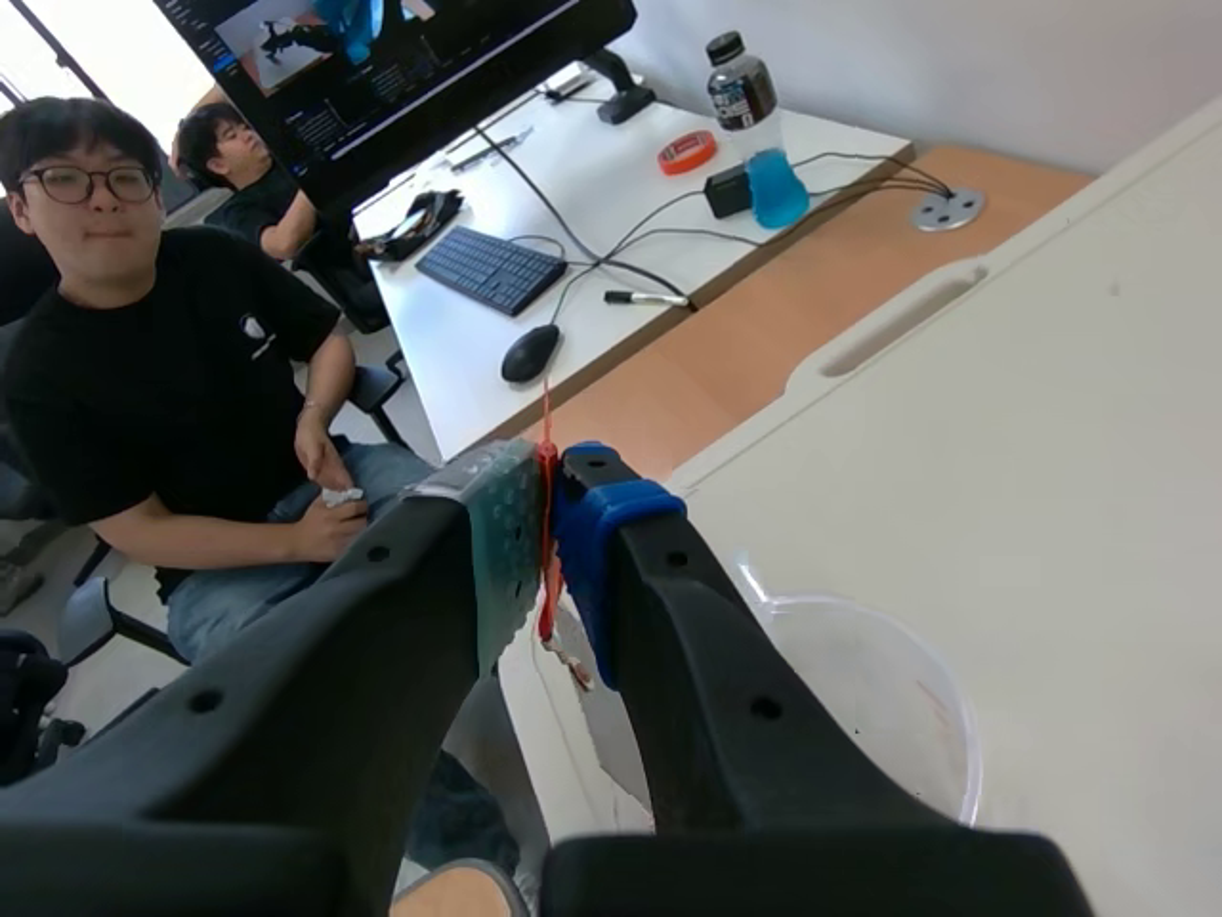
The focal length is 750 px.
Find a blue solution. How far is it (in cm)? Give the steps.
Location: (778, 191)
Edge pixels: (756, 154), (791, 224)
Apparent span = √((791 − 756)² + (224 − 154)²) = 78 px
Actual span ≈ 9.2 cm
Distance = focal length × actual span ÷ apparent span = 750 × 9.2 ÷ 78 = 88.5 cm
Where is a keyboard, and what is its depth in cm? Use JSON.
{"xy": [503, 276], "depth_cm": 113.9}
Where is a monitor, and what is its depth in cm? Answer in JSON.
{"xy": [354, 90], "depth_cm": 112.0}
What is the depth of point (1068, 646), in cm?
25.8
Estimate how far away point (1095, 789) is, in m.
0.227
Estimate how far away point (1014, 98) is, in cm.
76.6
